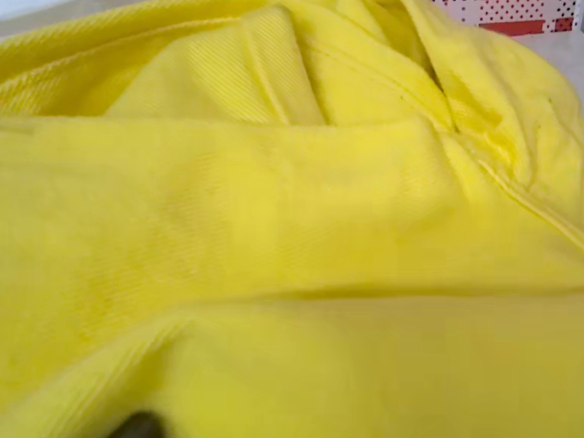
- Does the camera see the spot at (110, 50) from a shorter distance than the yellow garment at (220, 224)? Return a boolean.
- False
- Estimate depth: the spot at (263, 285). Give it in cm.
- About 12.2 centimeters.
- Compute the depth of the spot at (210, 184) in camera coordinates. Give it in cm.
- The spot at (210, 184) sits about 12.6 centimeters away.
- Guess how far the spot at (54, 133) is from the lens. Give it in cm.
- Roughly 12.9 centimeters.
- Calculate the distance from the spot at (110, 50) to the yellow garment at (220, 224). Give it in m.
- Straight line: 0.075 meters.
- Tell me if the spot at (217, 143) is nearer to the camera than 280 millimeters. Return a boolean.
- True
